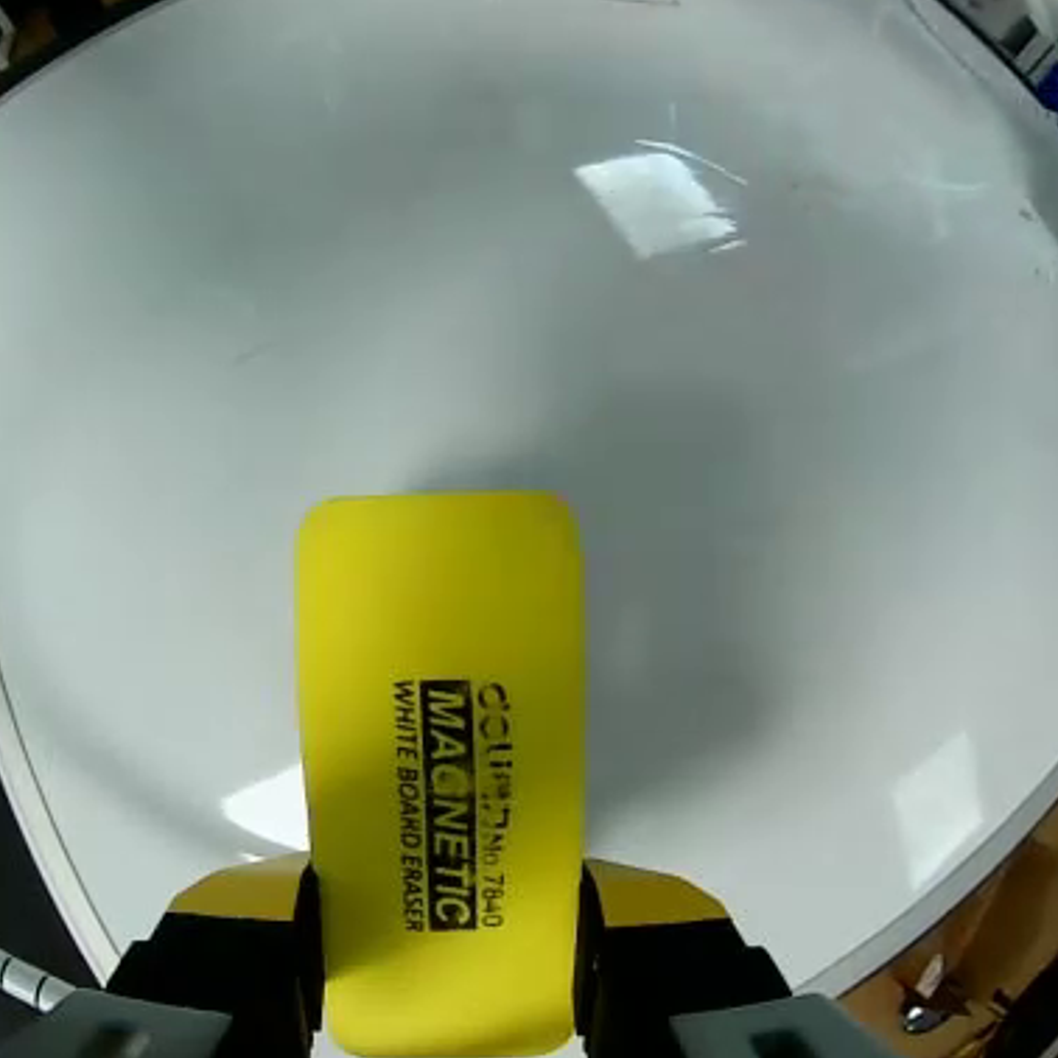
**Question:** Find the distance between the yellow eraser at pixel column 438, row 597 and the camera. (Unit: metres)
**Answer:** approx. 0.090 m

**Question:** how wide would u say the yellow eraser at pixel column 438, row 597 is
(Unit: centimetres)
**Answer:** approx. 4.3 cm

